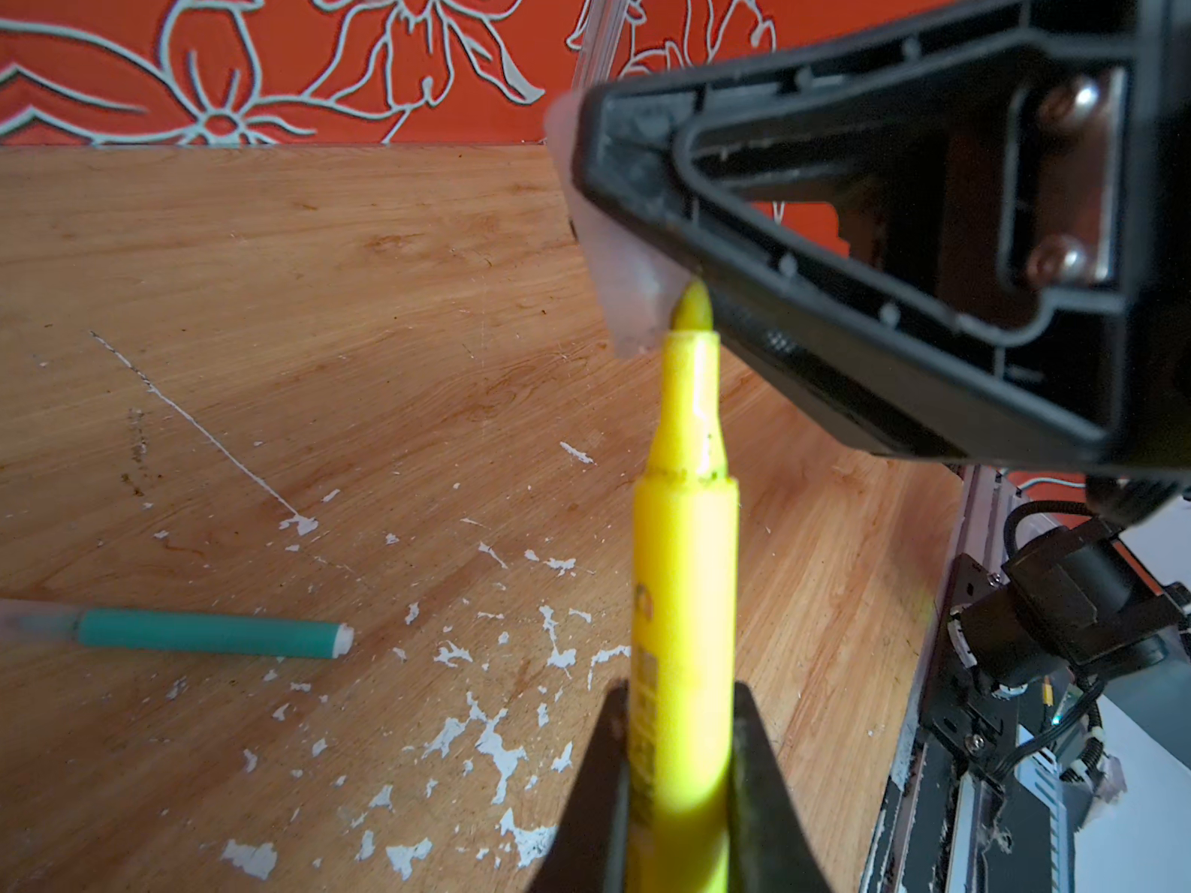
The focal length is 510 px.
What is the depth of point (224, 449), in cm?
28.7
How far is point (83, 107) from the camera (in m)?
0.397
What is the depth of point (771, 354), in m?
0.091
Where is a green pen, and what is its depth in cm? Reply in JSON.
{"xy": [287, 641], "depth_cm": 23.4}
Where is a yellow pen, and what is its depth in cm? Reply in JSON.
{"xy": [687, 494], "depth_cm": 6.7}
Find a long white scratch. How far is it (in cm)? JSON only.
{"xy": [301, 522], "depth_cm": 27.9}
